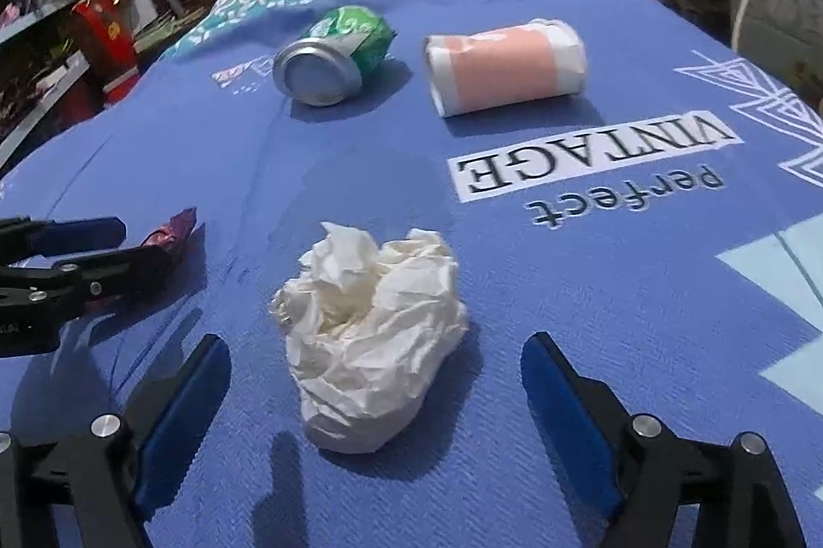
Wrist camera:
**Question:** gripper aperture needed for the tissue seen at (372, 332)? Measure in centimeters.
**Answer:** 5.3cm.

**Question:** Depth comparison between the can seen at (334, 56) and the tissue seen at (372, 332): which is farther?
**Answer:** The can.

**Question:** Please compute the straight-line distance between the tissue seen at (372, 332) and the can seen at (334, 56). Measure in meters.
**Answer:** 0.211m.

